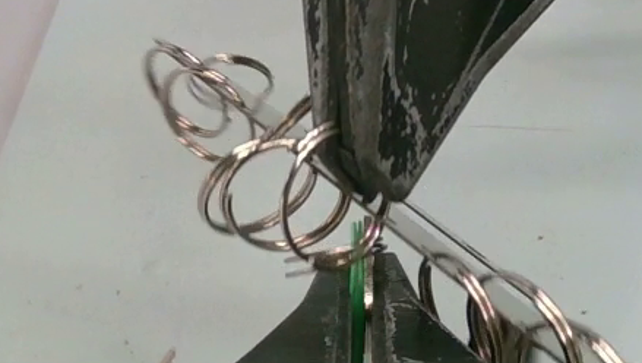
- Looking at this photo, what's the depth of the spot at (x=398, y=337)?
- 9.1 cm
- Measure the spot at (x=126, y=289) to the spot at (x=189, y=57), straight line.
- 21.6 cm
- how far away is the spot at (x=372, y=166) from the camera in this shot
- 9.5 cm
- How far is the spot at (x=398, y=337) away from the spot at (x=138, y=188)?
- 52.0 cm
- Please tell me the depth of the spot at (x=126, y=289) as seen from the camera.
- 54.4 cm
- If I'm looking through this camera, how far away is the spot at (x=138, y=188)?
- 58.1 cm
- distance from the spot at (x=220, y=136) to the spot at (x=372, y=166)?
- 46.6 cm
